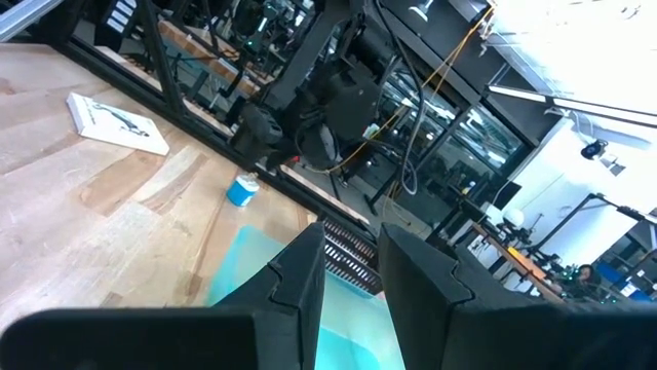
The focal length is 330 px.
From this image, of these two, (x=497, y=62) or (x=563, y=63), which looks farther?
(x=497, y=62)

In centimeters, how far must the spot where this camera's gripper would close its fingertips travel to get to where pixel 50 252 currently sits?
28.1

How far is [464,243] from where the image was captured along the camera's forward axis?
3717mm

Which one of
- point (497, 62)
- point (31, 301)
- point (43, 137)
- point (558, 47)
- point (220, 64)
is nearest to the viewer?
point (31, 301)

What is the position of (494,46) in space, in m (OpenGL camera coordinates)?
(2.072, 1.704, -4.125)

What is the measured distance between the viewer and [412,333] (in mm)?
77

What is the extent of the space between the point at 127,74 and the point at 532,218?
489.0 cm

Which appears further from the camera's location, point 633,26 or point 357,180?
point 357,180

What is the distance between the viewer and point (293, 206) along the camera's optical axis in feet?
2.222

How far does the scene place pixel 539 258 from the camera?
3.460 metres

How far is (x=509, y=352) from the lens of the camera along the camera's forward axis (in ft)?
0.140

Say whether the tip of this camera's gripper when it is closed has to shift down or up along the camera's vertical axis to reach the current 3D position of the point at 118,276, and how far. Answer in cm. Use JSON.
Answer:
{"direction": "down", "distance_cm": 6.1}

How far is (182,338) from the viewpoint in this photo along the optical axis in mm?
36

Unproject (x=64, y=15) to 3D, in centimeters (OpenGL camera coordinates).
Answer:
(-43.9, 28.1, -55.5)

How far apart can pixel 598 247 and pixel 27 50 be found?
14.667ft

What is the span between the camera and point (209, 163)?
588 millimetres

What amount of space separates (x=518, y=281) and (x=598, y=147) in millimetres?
2300

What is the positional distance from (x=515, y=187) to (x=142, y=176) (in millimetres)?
3870

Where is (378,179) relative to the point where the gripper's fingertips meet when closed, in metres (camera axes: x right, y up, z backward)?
(0.698, 0.090, -4.549)

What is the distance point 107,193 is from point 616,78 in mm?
4078

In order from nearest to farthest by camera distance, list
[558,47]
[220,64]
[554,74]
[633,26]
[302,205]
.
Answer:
[302,205], [220,64], [633,26], [558,47], [554,74]

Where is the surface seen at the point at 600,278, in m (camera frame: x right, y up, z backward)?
(2.598, -0.889, -3.158)

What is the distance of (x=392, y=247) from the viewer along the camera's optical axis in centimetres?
8.8

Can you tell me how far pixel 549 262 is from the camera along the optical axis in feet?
11.150

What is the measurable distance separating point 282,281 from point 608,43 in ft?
12.944

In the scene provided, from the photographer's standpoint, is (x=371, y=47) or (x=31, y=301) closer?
(x=31, y=301)

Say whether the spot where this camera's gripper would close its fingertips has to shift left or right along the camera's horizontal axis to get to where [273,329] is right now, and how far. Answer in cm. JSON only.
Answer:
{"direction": "left", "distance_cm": 1.8}
